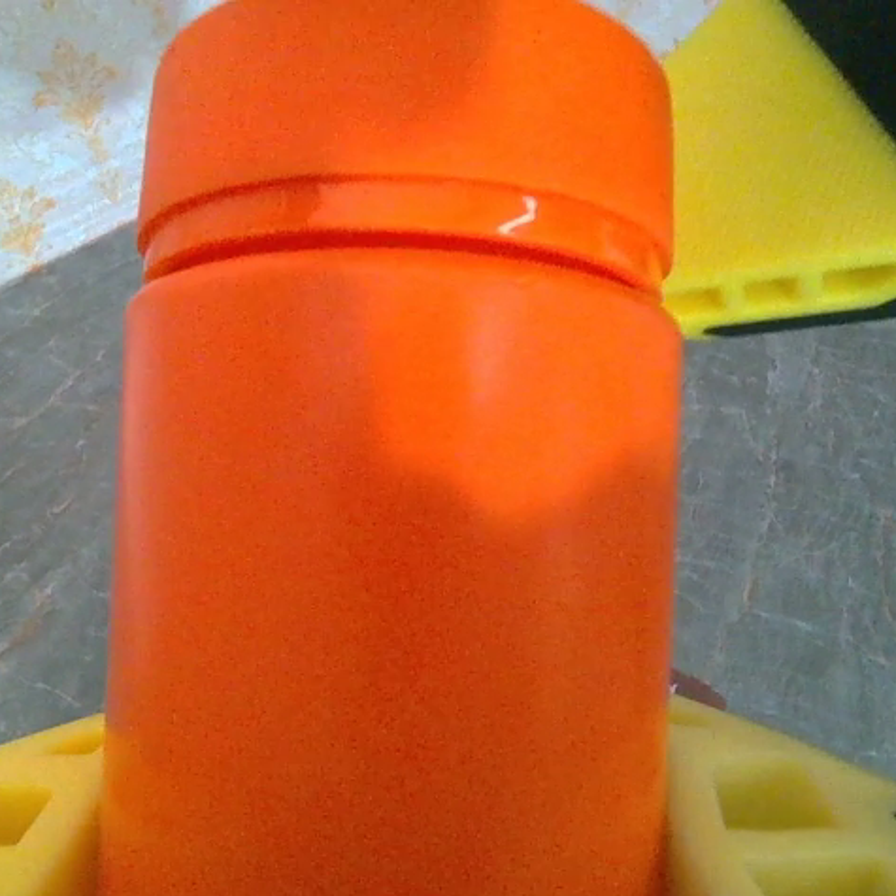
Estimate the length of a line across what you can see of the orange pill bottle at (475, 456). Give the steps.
Physical span: about 4.9 cm
Endpoints: (123, 446), (675, 462)
Apparent span = sqrt((675 - 123)^2 + (462 - 446)^2) = 552 px
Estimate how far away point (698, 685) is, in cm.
26.6
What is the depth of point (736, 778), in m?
0.068
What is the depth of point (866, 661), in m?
0.293
